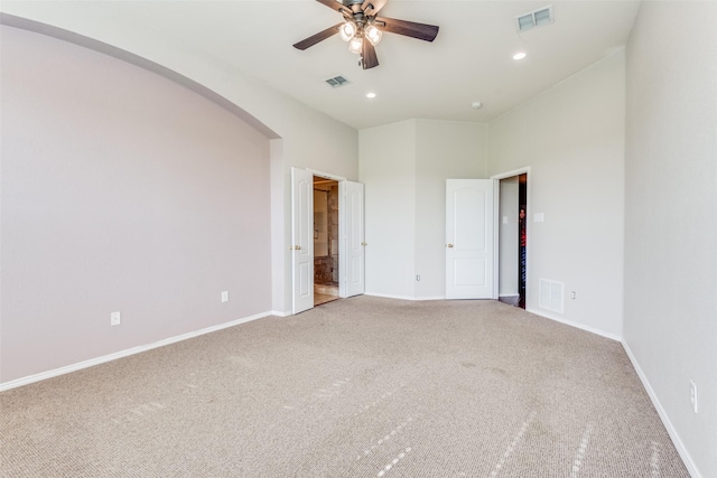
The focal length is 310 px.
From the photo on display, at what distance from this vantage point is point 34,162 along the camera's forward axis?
244 centimetres

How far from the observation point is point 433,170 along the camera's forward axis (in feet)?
17.6

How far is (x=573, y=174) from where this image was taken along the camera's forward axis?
379 cm

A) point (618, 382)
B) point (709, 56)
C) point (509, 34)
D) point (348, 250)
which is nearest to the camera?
point (709, 56)

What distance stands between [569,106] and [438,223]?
93.7 inches

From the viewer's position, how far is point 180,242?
11.2ft

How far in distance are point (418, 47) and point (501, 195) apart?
333cm

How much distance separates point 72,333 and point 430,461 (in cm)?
299

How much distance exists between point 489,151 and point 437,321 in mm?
3238

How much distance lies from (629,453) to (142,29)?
15.4 ft

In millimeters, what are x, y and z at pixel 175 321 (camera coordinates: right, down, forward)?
(-1969, 891, 3379)

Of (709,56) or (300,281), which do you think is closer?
(709,56)

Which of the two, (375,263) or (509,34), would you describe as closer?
(509,34)

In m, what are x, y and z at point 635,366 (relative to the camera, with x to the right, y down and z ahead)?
(2.33, 1.07, 2.64)

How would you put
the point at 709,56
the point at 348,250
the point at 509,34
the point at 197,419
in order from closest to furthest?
1. the point at 709,56
2. the point at 197,419
3. the point at 509,34
4. the point at 348,250

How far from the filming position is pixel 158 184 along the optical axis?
321 centimetres

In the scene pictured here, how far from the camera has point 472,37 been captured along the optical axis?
303 cm

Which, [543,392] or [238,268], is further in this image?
[238,268]

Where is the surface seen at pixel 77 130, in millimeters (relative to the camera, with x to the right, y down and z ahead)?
(-2375, -919, 2660)

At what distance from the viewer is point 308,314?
4.46 meters

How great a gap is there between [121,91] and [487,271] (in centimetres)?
535

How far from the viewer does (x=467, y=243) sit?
531 cm

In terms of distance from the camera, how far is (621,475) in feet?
4.96
